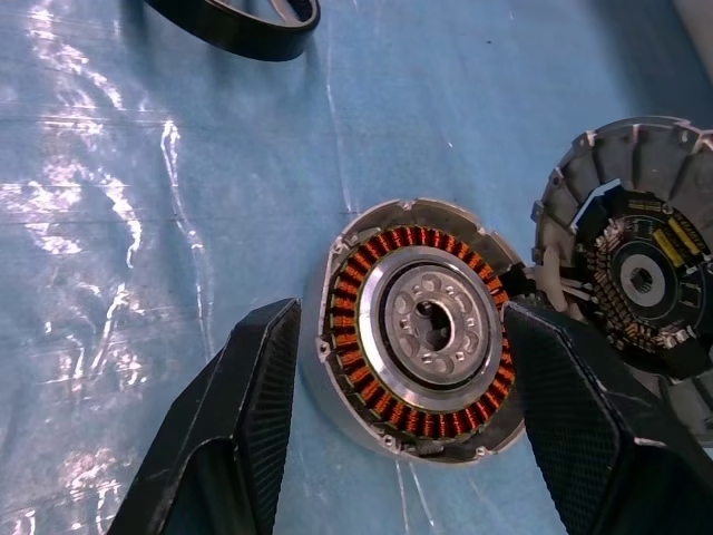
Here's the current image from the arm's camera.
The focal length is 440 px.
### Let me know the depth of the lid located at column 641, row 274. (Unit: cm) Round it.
about 13 cm

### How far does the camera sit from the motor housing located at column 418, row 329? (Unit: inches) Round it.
about 6 in

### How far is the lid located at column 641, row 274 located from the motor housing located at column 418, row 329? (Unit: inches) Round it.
about 3 in

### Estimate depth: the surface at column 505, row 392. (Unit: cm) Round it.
about 16 cm

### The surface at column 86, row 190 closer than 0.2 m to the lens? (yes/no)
yes

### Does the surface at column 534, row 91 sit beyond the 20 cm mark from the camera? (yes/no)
yes

